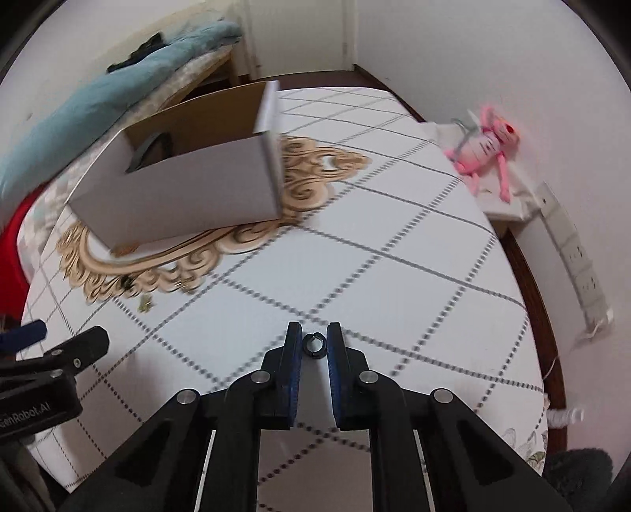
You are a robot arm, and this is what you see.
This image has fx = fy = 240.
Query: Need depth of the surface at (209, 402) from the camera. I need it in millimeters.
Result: 66 millimeters.
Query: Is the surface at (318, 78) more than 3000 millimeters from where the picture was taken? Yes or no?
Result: No
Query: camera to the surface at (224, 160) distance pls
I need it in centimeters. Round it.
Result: Looks like 12 centimeters.
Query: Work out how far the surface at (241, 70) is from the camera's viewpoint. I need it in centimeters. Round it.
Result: 154 centimeters, roughly.
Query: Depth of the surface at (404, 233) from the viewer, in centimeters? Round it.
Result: Approximately 16 centimeters.
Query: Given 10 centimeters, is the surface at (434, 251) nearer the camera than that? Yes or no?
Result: No
